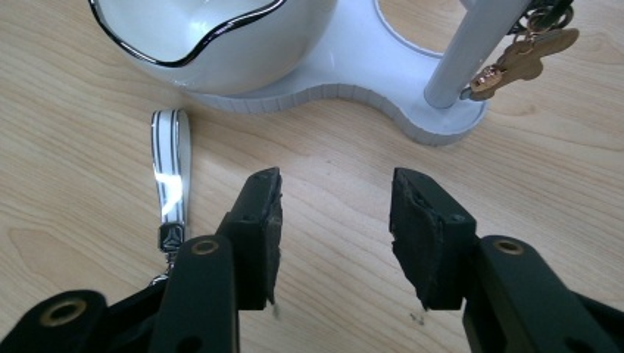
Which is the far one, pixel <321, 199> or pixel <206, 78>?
pixel <321, 199>
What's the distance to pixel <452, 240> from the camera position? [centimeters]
7.1
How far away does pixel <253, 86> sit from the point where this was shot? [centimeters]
17.0
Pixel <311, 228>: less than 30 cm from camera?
yes
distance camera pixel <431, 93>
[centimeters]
19.1
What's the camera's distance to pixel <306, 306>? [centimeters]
18.0
